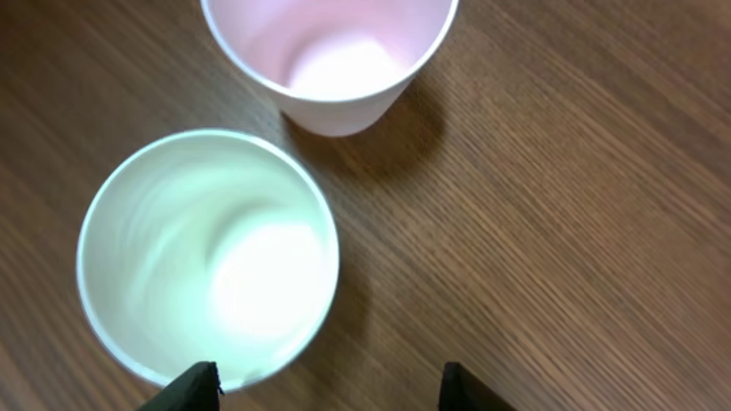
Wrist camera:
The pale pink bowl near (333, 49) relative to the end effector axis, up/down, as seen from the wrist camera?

Up: 0.061 m

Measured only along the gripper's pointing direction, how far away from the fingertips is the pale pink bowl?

Approximately 0.154 m

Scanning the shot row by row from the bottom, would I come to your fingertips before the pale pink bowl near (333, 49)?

Yes

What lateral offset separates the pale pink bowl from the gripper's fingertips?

Right: 0.001 m

